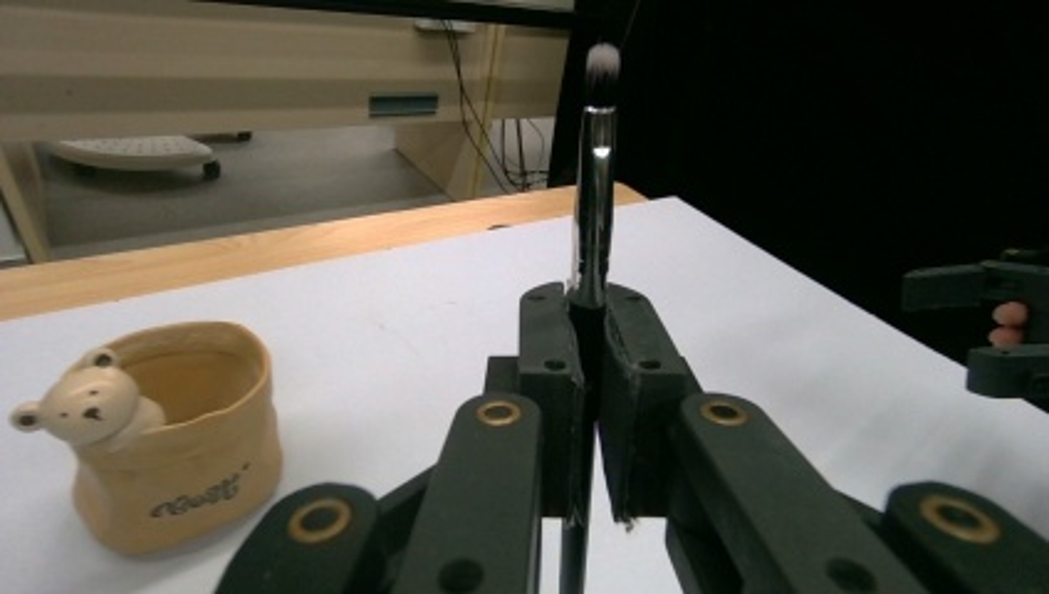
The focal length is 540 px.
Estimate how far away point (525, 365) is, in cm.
8.0
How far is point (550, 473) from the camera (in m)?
0.080
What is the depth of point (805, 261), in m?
1.185
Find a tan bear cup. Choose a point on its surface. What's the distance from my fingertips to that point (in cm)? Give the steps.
Where the fingertips would meet: pixel (571, 333), depth ≈ 11.4 cm
Tan bear cup: pixel (139, 441), depth ≈ 20.4 cm
Ahead = object depth - fingertip depth = 20.4 - 11.4 = 9.0 cm
Right of the fingertips ≈ -15.7 cm
Down from the fingertips ≈ 4.8 cm
Straight-line distance = sqrt(ahead^2 + right^2 + down^2) = sqrt(9.0^2 + (-15.7)^2 + 4.8^2) = 18.7 cm
